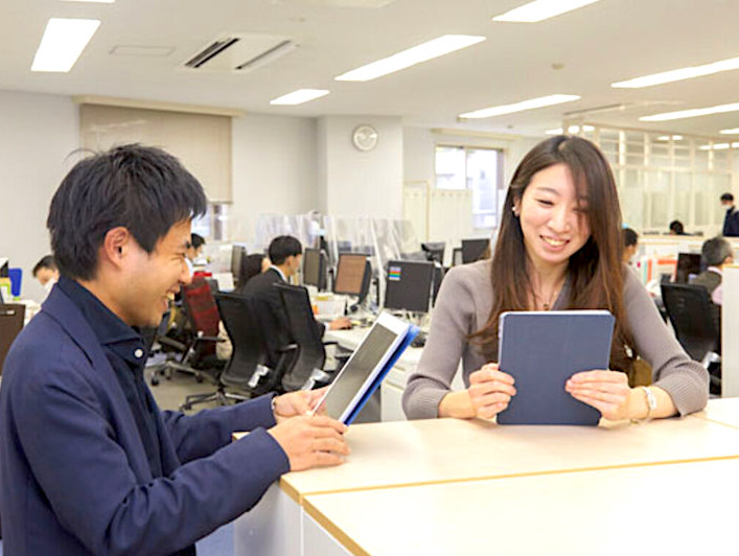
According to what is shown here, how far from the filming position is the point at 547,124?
14.0 metres

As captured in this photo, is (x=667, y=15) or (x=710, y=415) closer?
(x=710, y=415)

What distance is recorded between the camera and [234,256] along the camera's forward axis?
9.05 meters

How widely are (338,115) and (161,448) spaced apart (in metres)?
11.7

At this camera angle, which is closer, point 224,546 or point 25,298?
point 224,546

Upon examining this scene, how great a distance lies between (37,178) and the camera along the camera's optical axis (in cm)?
1086

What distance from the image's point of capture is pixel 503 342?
1.62 metres

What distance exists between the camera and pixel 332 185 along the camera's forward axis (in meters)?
12.9

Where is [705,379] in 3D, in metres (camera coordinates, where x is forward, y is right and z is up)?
(1.90, 0.74, -0.22)

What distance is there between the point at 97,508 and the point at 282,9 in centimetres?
567

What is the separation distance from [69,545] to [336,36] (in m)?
6.47

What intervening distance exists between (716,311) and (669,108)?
7185 mm

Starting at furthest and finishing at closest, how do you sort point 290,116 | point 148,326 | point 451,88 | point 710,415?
1. point 290,116
2. point 451,88
3. point 710,415
4. point 148,326

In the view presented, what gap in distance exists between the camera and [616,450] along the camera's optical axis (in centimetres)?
155

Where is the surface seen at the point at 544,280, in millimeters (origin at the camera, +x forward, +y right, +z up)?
(2098, 424, -6)

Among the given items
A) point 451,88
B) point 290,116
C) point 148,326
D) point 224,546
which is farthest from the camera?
point 290,116

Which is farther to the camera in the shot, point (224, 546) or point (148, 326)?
point (224, 546)

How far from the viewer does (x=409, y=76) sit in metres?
9.38

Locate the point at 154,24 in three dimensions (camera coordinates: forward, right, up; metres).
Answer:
(6.92, -1.73, 2.04)

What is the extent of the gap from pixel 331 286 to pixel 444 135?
26.9 feet

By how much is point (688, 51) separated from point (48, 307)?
25.0 feet

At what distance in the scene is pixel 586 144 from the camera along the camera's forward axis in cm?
198

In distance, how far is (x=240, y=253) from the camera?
348 inches
